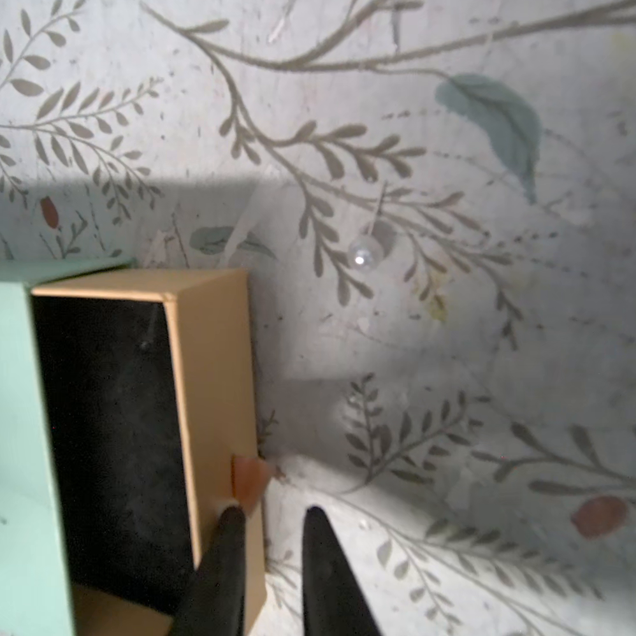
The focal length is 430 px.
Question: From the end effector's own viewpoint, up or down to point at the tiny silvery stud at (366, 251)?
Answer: up

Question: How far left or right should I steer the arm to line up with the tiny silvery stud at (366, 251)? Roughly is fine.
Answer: right 19 millimeters

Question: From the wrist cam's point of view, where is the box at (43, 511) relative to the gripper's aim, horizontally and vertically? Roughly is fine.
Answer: left 54 millimeters; up 2 millimeters

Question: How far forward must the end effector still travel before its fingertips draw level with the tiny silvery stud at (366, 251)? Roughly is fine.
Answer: about 25 millimeters

